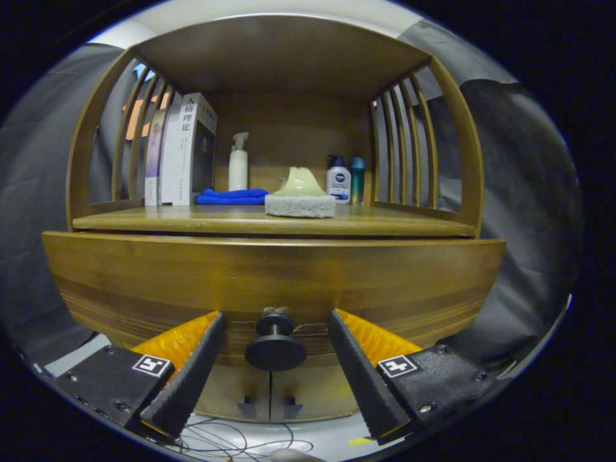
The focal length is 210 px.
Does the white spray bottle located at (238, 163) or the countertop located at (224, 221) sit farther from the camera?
The white spray bottle
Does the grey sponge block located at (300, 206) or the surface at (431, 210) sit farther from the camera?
The surface at (431, 210)
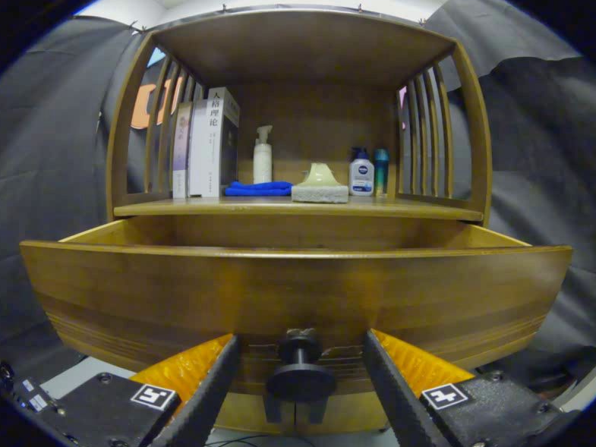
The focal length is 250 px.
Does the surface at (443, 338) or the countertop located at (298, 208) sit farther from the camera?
The countertop located at (298, 208)
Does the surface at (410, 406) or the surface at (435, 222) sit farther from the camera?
The surface at (435, 222)
